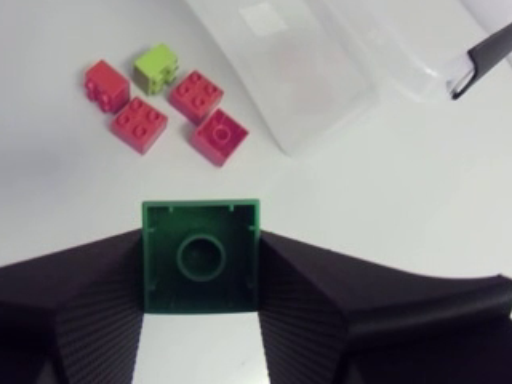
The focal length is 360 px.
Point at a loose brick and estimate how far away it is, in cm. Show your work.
Position in the image: (143, 124)
Opposite edges: (122, 111), (158, 139)
Apparent size = √((158 − 122)² + (139 − 111)²) = 46 px
Actual size ≈ 3.4 cm
Distance from the camera = focal length × actual size ÷ apparent size = 360 × 3.4 ÷ 46 = 26.6 cm
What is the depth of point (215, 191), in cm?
28.1
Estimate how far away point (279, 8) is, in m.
0.368
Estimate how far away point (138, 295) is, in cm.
8.6
